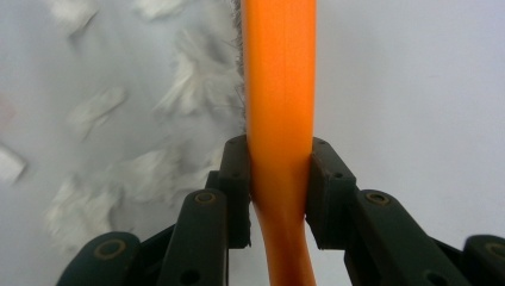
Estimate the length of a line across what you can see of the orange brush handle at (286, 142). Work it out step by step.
Physical size ≈ 2.2 cm
Edge pixels: (248, 142), (311, 142)
Apparent size = 311 - 248 = 63 px
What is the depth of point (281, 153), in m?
0.09
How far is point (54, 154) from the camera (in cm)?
17.1
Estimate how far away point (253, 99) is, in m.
0.09
